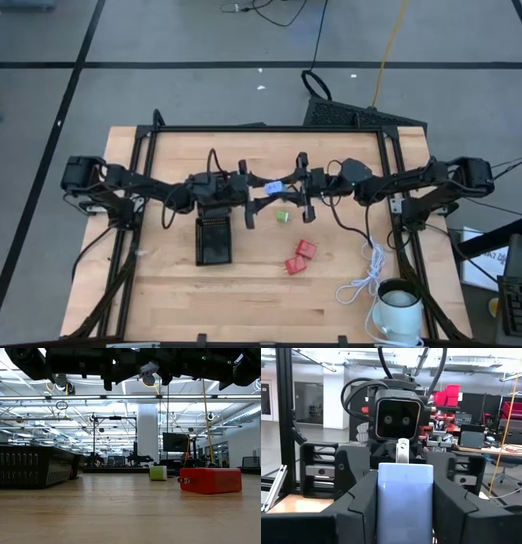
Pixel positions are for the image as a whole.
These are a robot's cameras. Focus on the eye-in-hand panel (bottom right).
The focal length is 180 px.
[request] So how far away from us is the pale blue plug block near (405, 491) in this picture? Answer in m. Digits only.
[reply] 0.09
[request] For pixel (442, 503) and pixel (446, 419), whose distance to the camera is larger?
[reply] pixel (446, 419)
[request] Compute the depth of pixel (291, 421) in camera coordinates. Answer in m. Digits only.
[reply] 0.54
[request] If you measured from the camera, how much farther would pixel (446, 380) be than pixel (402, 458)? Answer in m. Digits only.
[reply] 4.50
